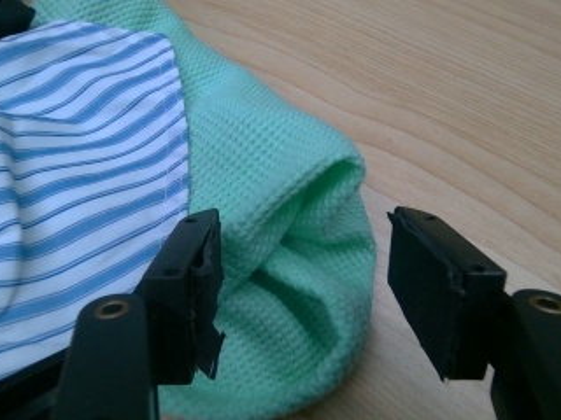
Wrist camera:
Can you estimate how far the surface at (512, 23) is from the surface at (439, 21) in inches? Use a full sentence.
A straight line from the surface at (439, 21) to the surface at (512, 23) would be 1.5 in long.
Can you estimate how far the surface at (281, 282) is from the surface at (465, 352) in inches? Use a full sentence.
A straight line from the surface at (465, 352) to the surface at (281, 282) would be 1.7 in long.
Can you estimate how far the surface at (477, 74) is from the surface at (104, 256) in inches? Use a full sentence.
A straight line from the surface at (104, 256) to the surface at (477, 74) would be 6.9 in long.
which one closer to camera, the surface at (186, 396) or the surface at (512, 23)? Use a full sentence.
Comparing how far the surface at (186, 396) and the surface at (512, 23) are from the camera, the nearer is the surface at (186, 396).
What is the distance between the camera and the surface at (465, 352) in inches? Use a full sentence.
Looking through the camera, the surface at (465, 352) is about 2.7 in away.
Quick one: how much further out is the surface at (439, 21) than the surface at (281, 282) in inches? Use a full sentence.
From the viewpoint, the surface at (439, 21) is farther than the surface at (281, 282) by approximately 3.9 in.
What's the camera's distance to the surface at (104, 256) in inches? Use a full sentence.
From where the picture was taken, the surface at (104, 256) is about 3.9 in away.
